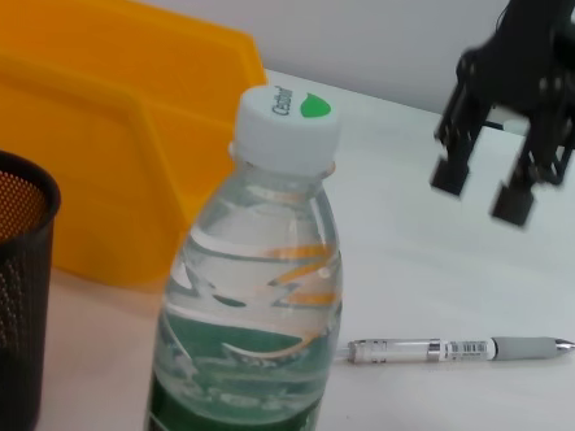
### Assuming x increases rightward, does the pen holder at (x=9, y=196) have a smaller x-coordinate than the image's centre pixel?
Yes

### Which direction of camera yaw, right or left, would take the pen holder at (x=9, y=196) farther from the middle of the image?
Right

